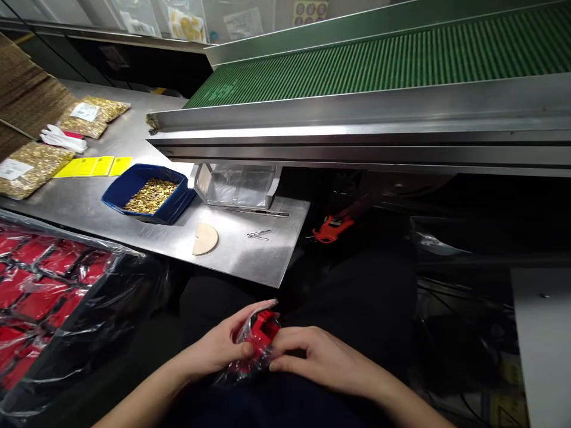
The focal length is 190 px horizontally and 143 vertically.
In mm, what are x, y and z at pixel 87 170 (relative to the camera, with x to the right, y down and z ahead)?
(-589, -173, 476)

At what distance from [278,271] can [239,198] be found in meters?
0.25

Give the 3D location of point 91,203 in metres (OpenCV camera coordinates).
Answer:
(-0.521, -0.038, 0.432)

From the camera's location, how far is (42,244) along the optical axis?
34.6 centimetres

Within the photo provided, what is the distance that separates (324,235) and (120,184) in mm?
539

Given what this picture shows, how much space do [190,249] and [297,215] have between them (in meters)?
0.28

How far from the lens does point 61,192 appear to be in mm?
440

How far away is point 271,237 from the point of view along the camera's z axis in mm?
455

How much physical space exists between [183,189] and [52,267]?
35.7 cm

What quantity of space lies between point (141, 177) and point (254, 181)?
0.29m

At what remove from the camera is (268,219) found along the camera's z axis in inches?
18.55

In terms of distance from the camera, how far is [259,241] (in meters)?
0.45

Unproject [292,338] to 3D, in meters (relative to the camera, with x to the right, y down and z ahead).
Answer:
(0.008, 0.243, 0.283)

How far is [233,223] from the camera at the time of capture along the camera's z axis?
459mm

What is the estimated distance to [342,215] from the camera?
0.57 m

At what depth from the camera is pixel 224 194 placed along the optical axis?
0.47 metres

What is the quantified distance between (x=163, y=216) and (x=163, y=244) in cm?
10.0

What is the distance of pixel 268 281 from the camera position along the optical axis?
41.4 centimetres
